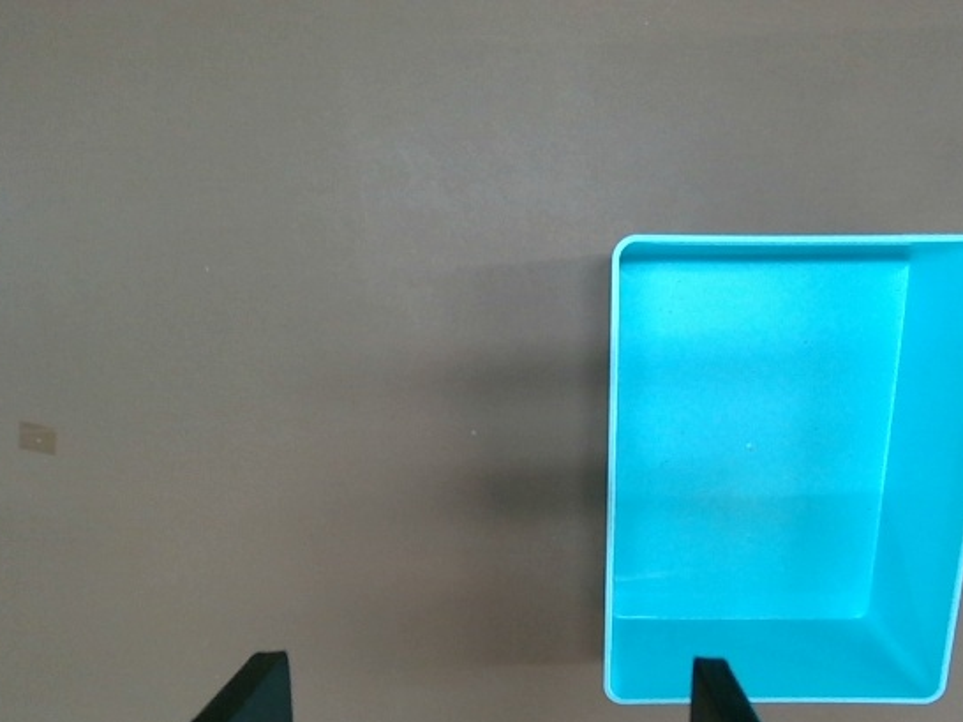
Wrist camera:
How much should the hand move in the plane at right angles to the fingers to point right at the turquoise bin at (x=803, y=396), in inches? 8.5 to the right and 1.6 up
Determine the axial distance between the fingertips and the turquoise bin at (x=803, y=396). (in inches) 14.5
